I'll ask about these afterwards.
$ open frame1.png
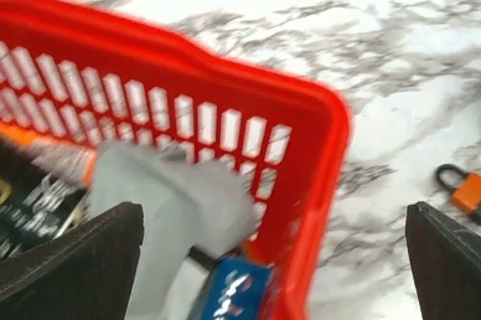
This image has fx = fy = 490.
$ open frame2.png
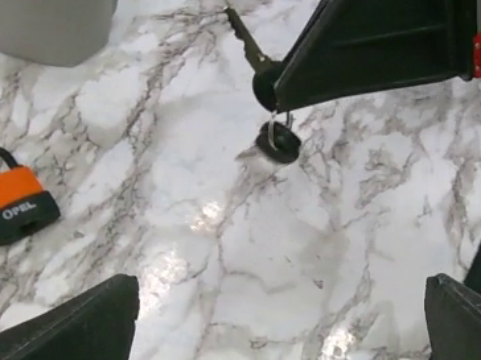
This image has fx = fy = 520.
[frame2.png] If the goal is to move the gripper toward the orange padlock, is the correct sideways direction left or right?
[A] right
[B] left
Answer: B
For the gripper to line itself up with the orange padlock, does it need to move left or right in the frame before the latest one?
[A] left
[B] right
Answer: B
